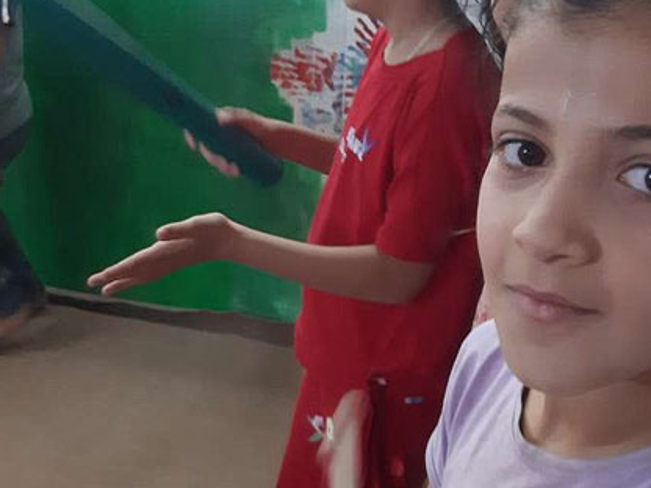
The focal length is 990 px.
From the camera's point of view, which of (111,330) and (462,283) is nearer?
(462,283)

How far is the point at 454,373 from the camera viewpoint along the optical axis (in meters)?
0.76

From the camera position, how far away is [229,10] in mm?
2093

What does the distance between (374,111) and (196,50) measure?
44.9 inches

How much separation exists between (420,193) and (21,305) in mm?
1581

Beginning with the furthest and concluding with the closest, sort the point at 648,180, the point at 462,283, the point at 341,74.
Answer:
the point at 341,74
the point at 462,283
the point at 648,180

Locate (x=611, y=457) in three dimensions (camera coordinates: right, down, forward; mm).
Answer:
(170, 127, 580)

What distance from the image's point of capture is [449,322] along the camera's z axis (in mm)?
1154

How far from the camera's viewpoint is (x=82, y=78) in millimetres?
2316

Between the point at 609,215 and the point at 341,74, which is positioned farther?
the point at 341,74

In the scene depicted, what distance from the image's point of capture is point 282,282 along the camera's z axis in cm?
231

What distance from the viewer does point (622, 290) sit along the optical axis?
0.51 meters

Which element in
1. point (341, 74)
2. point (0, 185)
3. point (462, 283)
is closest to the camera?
point (462, 283)

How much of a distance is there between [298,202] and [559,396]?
1625mm

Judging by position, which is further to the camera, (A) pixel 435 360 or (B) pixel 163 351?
(B) pixel 163 351

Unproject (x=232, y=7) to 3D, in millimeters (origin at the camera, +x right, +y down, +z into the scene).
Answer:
(-193, -500, 2086)

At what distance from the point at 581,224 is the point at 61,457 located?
1.70 metres

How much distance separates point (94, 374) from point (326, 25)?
94cm

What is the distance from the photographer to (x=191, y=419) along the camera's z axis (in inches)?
84.2

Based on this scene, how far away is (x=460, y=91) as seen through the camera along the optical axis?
105 cm

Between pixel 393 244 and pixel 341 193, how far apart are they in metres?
0.13

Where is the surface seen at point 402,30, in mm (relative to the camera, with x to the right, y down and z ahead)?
(91, -251, 1145)

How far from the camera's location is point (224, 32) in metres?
2.12
